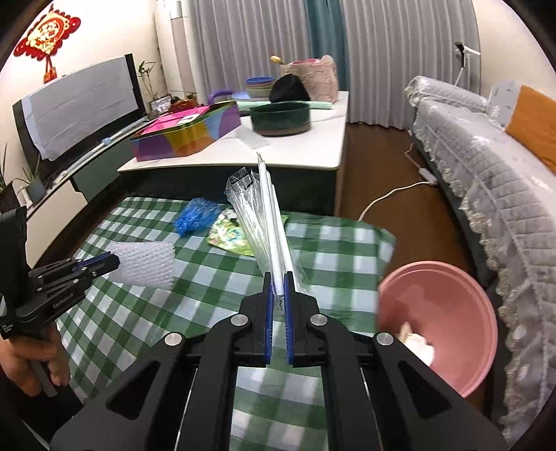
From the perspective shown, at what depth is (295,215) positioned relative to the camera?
38.2 cm

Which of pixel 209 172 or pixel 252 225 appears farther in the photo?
pixel 209 172

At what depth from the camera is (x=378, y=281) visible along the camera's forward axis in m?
0.266

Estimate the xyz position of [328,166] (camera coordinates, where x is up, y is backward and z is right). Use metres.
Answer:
(0.094, -0.310, 0.077)

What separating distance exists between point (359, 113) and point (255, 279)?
2098 mm

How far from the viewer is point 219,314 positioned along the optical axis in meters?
0.258

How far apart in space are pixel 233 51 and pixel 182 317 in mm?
2396

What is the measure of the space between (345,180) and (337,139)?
70.3cm

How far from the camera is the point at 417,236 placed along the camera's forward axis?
708 millimetres

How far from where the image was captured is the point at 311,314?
0.084 m

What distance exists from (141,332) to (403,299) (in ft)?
1.497

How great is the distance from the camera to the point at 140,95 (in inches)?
48.60

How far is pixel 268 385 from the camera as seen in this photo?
18.4 cm

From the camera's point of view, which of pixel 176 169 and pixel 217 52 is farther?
pixel 217 52

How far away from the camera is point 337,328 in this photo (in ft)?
0.240

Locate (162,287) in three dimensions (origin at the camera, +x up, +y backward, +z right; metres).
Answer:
(-0.078, -0.240, -0.150)

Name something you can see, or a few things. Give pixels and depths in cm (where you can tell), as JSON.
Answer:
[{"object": "pink bin", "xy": [448, 312], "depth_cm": 29.9}, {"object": "clear sleeve", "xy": [264, 215]}]

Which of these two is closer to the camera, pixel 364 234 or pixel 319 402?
pixel 319 402
